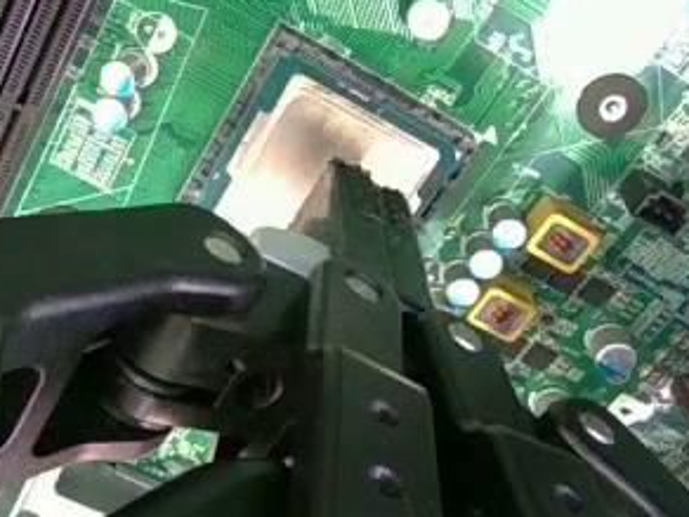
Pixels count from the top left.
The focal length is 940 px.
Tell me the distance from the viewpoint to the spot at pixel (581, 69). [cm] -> roughly 17cm
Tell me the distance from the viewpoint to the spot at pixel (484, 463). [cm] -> roughly 10cm
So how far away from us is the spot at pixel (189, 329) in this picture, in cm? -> roughly 11cm
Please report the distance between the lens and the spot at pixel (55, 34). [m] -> roughly 0.16m
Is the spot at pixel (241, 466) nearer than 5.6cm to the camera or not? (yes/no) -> no
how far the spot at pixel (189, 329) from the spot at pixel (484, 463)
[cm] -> roughly 4cm
